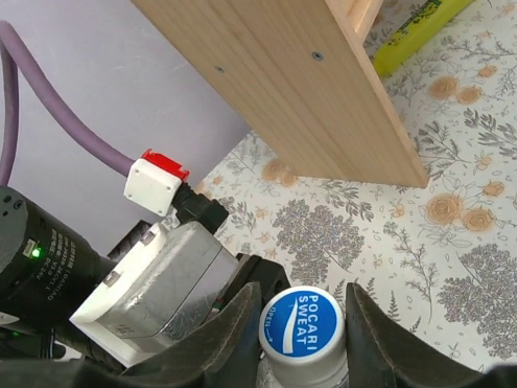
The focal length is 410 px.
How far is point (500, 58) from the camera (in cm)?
50.7
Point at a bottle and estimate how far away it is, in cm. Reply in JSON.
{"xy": [302, 377], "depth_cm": 13.0}
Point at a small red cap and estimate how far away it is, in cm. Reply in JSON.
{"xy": [156, 158], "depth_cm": 15.6}
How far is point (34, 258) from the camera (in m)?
0.172
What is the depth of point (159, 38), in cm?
58.5
